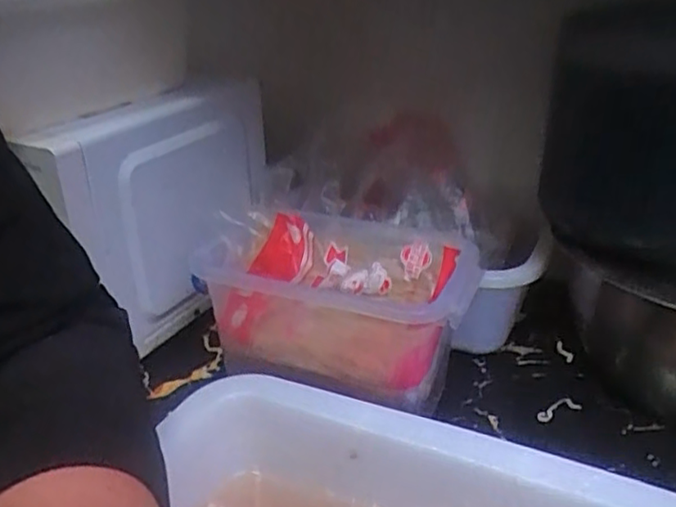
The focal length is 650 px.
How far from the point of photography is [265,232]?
0.570m

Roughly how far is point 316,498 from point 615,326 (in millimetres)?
282

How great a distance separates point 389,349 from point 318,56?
0.255 meters

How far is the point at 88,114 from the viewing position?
536mm

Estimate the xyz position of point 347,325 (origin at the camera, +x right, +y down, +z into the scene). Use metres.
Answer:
(0.007, 0.056, 0.508)

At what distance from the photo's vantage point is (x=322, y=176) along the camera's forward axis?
679 mm

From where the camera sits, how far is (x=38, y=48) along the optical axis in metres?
0.511

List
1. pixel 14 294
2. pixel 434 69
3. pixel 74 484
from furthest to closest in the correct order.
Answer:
pixel 434 69 > pixel 14 294 > pixel 74 484

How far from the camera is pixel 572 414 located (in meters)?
0.564

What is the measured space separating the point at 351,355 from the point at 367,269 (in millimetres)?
71

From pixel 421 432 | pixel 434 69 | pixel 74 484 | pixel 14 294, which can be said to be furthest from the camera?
pixel 434 69

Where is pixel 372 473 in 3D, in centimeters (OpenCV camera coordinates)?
(2.0, 12.5, 36.9)

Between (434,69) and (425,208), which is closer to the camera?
(434,69)

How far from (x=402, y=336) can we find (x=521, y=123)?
0.590ft

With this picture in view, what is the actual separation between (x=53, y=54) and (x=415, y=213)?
0.332m

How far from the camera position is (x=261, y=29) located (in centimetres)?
64.6

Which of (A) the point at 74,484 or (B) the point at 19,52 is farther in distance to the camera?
(B) the point at 19,52

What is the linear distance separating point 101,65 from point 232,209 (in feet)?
0.507

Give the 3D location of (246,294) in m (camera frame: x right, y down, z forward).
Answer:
(-0.075, 0.034, 0.537)

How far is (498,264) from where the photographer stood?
555 mm

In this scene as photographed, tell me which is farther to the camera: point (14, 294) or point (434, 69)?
point (434, 69)

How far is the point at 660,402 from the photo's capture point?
20.54 inches

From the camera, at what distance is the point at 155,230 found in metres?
0.582
